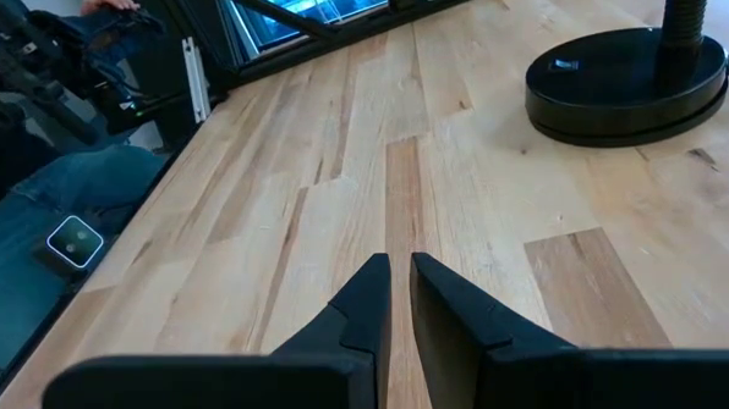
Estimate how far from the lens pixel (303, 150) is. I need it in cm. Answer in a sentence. The range from the camera to pixel (303, 150) is 43.6 centimeters.
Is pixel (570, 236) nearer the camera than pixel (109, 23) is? yes
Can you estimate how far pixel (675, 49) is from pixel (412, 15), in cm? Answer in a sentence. Pixel (675, 49) lies at a distance from pixel (412, 15) of about 45.7 centimeters.
